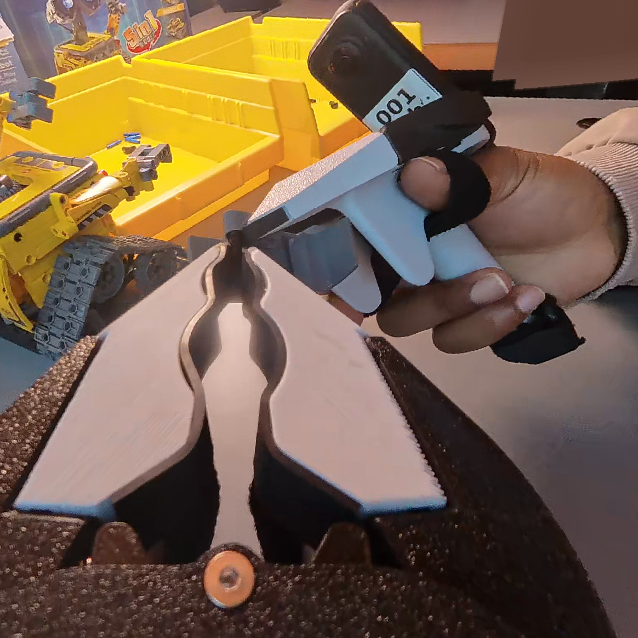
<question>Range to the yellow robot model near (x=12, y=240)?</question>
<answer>227 mm</answer>
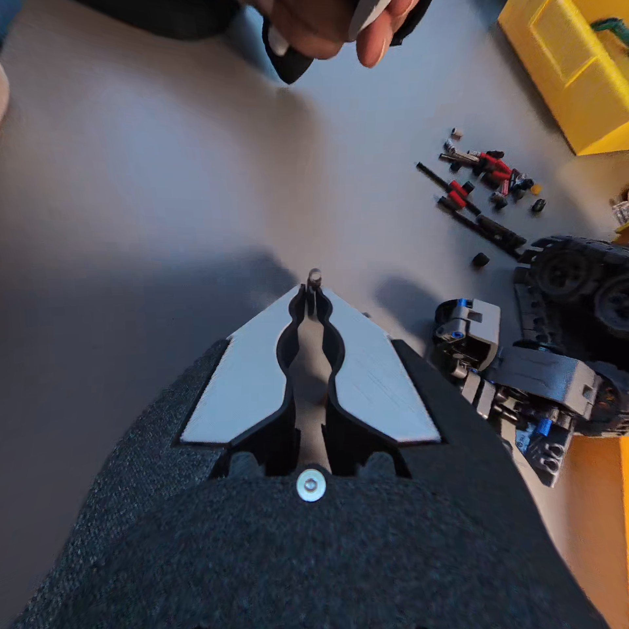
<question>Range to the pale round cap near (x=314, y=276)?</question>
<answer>144 mm</answer>
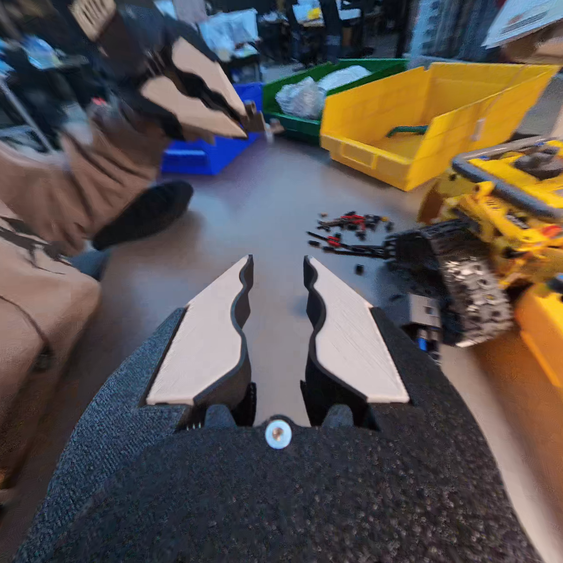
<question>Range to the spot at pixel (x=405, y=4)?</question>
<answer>2320 mm</answer>
